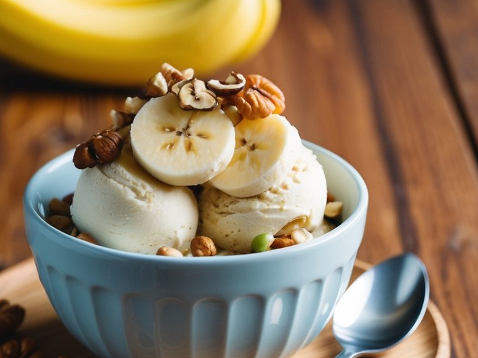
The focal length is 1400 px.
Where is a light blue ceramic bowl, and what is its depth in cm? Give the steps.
Pixel: (194, 290)
Edge pixels: (46, 290), (345, 288)
Apparent size = sqrt((345 - 46)**2 + (290 - 288)**2) = 299 px
Physical size ~ 10.1 cm
Distance from the camera = focal length * physical size / apparent size = 1400 * 10.1 / 299 = 47.3 cm
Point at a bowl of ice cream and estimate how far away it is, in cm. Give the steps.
Pixel: (197, 235)
Edge pixels: (34, 257), (364, 213)
Apparent size = sqrt((364 - 34)**2 + (257 - 213)**2) = 333 px
Physical size ~ 11.5 cm
Distance from the camera = focal length * physical size / apparent size = 1400 * 11.5 / 333 = 48.3 cm
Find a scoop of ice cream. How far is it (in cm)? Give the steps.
Pixel: (265, 206)
Edge pixels: (201, 232), (326, 183)
Apparent size = sqrt((326 - 201)**2 + (232 - 183)**2) = 134 px
Physical size ~ 4.7 cm
Distance from the camera = focal length * physical size / apparent size = 1400 * 4.7 / 134 = 49.1 cm
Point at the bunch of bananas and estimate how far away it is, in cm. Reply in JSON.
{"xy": [128, 9], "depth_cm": 81.9}
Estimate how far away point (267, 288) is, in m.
0.465
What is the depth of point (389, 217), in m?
0.640
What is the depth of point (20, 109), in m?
0.769
